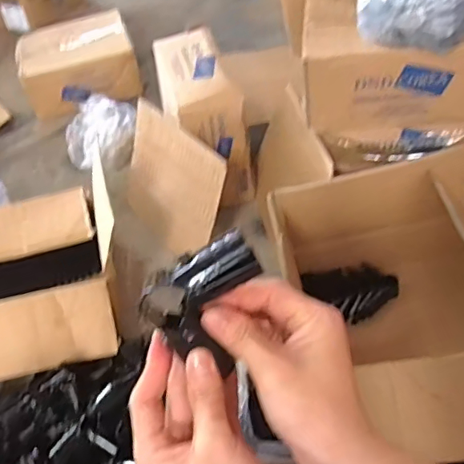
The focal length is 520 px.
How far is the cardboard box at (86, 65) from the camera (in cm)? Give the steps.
Opposite edges: (20, 82), (135, 51)
Physical span ≈ 35.4 cm
Apparent span = sqrt((135 - 20)^2 + (82 - 51)^2) = 119 px
Depth = focal length * physical span / apparent span = 520 * 35.4 / 119 = 154.7 cm
